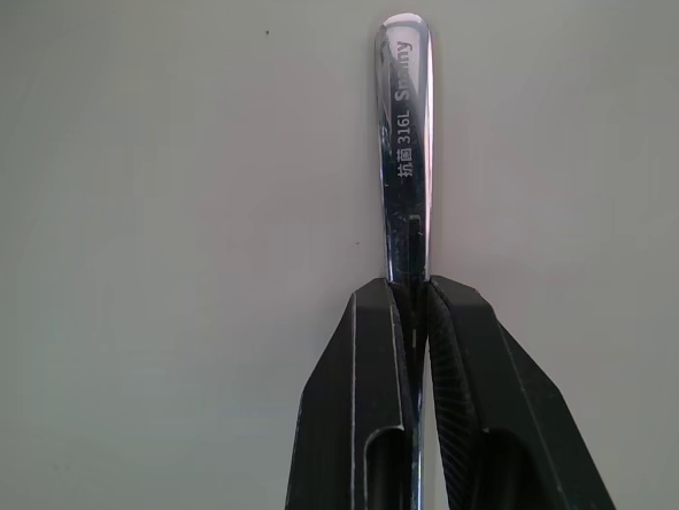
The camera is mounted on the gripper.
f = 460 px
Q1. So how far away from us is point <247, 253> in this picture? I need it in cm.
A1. The camera is 11.0 cm from point <247, 253>.

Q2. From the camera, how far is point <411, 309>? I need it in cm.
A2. I'd say 9.8 cm.

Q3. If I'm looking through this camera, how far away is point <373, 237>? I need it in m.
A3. About 0.107 m.

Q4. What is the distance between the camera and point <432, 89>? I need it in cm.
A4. Close to 10.1 cm.

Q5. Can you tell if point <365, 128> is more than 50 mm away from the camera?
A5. yes

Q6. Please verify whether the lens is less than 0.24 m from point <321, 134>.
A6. yes

